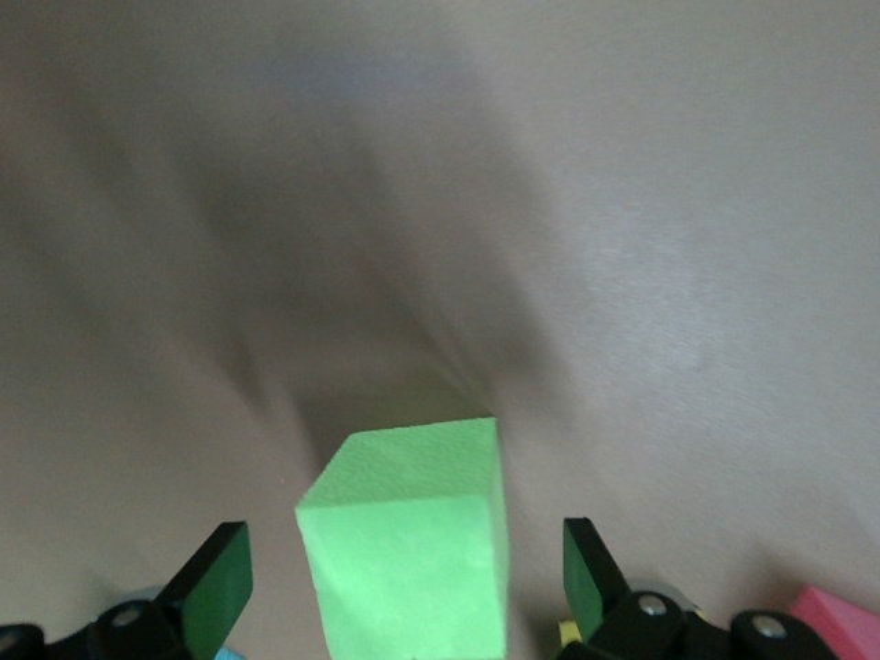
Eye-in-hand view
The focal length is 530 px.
[request] If a gradient fades the image to black at its bottom edge, which of the green block at (x=402, y=521) or the pink block at (x=847, y=629) would be dimmed more?
[reply] The pink block
[request] If this photo is mirrored horizontally, which side of the pink block at (x=847, y=629) will the green block at (x=402, y=521) be on, left or right?
[reply] Right
[request] With x increasing toward the image's left edge, which of the pink block at (x=847, y=629) or the green block at (x=402, y=521) has the smaller x?
[reply] The pink block
